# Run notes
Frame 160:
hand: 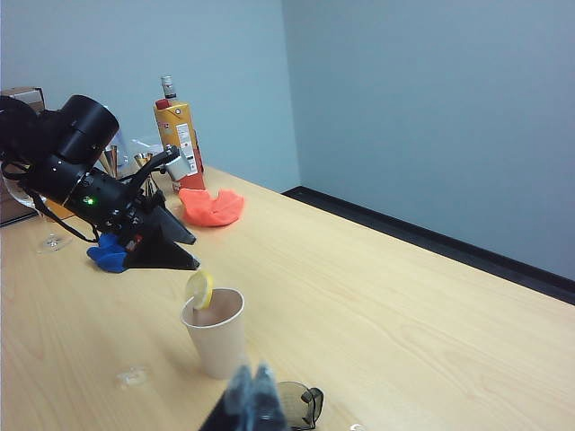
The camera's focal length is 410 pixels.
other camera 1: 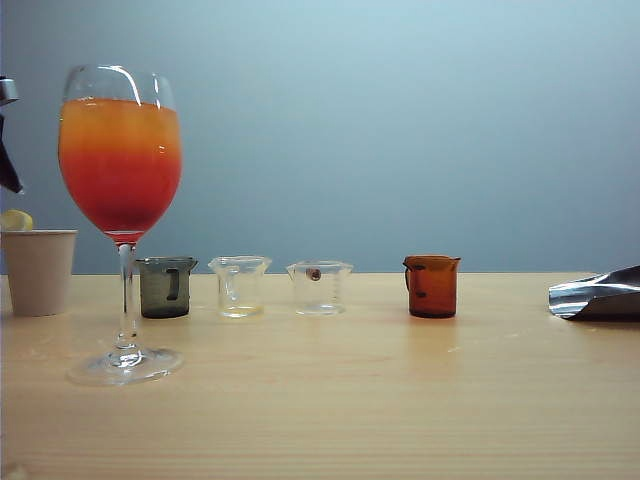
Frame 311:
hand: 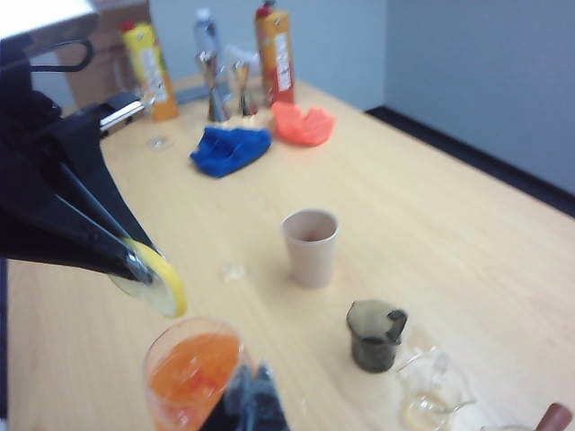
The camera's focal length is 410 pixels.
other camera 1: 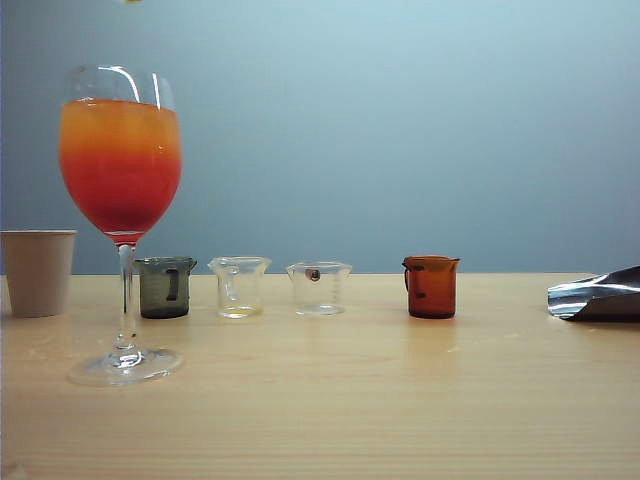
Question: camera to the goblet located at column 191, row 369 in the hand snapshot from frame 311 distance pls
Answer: Roughly 27.9 cm.

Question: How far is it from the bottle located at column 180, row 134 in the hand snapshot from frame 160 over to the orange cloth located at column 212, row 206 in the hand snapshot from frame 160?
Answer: About 21.6 cm.

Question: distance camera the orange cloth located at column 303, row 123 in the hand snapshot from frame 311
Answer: I'd say 94.1 cm.

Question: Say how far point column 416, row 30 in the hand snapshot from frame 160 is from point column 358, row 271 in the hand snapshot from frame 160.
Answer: Looks like 146.9 cm.

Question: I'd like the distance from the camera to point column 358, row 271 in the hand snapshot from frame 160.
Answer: 68.7 cm from the camera.

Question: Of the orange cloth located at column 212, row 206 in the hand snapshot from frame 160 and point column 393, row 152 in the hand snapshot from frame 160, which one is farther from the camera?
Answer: It would be point column 393, row 152 in the hand snapshot from frame 160.

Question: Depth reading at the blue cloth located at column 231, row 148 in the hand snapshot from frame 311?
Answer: 86.1 cm from the camera.

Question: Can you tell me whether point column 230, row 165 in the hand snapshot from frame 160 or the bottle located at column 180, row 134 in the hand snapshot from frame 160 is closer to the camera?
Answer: The bottle located at column 180, row 134 in the hand snapshot from frame 160 is in front.

